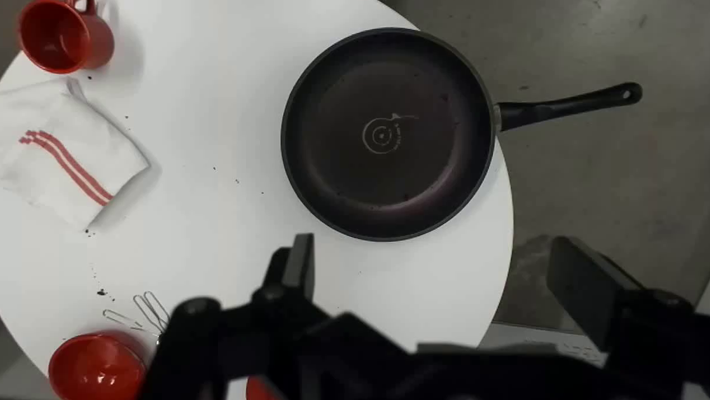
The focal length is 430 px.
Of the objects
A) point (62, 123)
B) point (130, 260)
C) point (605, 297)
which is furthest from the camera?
point (130, 260)

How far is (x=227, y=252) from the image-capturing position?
2.369ft

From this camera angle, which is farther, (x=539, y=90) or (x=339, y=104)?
(x=539, y=90)

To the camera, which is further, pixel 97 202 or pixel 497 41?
pixel 497 41

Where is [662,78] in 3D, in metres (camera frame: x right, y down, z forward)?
(0.977, -0.387, 1.378)

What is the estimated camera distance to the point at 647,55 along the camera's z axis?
1.357 m

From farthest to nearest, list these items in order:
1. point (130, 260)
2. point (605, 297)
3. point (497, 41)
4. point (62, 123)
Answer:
point (497, 41), point (130, 260), point (62, 123), point (605, 297)

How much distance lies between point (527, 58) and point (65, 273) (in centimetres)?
133.1

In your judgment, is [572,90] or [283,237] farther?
[572,90]

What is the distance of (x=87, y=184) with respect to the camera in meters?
0.632

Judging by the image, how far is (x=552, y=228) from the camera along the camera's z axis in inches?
60.33

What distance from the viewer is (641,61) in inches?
53.62

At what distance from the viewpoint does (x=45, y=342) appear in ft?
2.453

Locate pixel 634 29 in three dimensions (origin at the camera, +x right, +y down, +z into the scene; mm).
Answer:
(856, -523, 1332)

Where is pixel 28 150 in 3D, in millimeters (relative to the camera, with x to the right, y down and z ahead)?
(-498, -76, 649)

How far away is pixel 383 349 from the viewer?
0.289 ft

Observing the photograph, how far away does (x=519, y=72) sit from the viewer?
1361 mm

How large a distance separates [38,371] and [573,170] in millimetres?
1633

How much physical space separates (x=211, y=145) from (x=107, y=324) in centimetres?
38.1

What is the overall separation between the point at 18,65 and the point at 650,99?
5.388 ft

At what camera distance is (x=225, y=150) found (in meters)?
0.671

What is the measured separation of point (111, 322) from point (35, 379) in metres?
0.427

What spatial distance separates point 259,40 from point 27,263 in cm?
53.6
